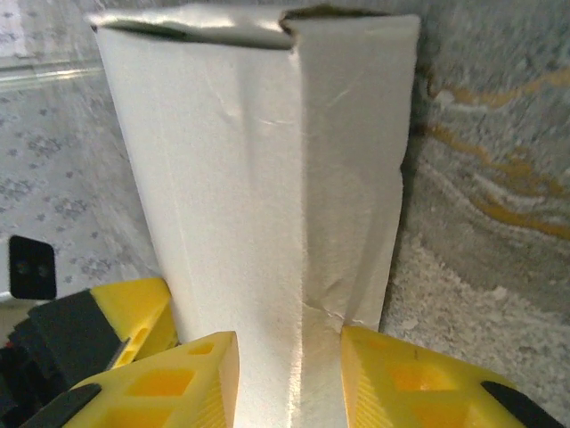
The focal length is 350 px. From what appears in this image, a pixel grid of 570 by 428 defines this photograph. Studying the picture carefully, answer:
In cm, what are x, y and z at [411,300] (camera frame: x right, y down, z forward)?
(3.4, 2.3, 9.3)

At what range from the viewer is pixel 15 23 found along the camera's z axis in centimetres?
48.9

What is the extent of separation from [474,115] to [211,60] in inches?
2.21

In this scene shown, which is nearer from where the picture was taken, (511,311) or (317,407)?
(511,311)

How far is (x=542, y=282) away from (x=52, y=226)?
70.1cm

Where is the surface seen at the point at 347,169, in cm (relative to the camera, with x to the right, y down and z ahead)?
(1.2, -0.9, 7.1)

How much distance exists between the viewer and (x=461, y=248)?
0.250 feet

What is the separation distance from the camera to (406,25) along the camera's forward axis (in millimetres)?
62

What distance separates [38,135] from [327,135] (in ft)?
2.312

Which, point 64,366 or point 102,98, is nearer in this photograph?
point 64,366

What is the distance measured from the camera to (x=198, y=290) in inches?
6.01

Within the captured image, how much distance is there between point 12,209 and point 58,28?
0.386 m

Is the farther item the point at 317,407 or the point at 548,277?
the point at 317,407

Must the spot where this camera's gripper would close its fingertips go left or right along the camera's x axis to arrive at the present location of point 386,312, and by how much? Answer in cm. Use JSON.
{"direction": "right", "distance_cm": 2.9}

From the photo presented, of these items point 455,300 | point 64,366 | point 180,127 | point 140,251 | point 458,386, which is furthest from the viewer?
point 140,251

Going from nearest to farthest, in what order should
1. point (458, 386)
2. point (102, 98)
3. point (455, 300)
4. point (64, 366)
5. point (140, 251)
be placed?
point (458, 386) → point (455, 300) → point (64, 366) → point (102, 98) → point (140, 251)

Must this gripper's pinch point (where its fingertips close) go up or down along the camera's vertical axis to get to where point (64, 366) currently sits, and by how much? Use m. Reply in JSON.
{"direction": "down", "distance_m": 0.041}

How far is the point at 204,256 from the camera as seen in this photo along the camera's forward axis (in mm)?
130

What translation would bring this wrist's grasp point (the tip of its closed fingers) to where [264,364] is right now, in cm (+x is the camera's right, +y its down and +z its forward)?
(-0.8, 1.5, 2.4)

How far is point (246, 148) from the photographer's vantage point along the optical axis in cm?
8.0

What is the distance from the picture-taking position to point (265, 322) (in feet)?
0.343

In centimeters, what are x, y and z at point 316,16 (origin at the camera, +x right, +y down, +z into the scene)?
(0.5, -3.5, 6.1)

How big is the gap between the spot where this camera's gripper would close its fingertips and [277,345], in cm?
1.2

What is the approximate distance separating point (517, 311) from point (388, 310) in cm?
3.6

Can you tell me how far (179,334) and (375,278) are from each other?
0.583 feet

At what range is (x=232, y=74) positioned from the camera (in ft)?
0.241

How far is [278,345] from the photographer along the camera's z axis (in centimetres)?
10.3
